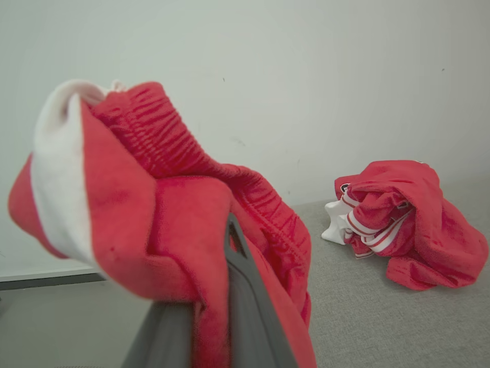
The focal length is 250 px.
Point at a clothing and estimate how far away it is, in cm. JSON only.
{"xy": [393, 216], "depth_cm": 27.0}
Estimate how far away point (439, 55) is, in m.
0.566
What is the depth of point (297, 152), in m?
0.687
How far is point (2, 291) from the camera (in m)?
0.928
